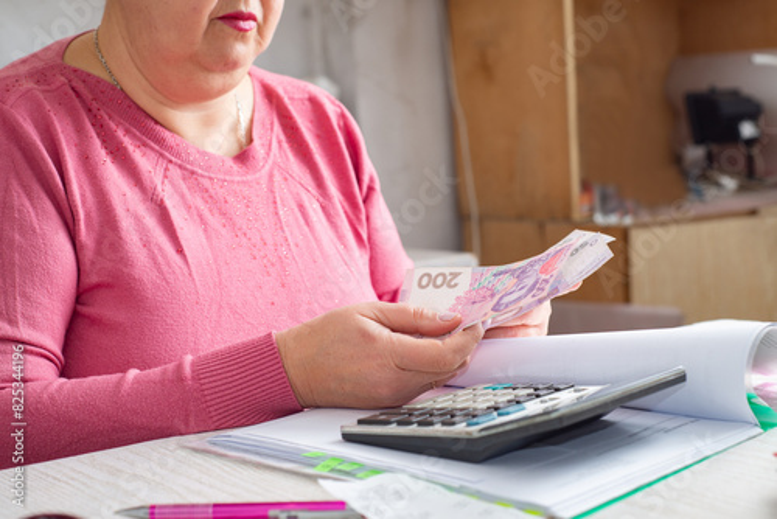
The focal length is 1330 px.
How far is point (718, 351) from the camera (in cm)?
74.5
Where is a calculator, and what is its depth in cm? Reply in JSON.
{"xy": [499, 417], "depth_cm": 68.9}
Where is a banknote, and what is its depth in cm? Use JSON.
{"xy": [507, 282], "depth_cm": 82.0}
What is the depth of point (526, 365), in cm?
80.8
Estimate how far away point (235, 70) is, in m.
0.971
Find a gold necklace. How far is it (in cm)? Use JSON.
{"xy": [115, 81], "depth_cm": 98.4}
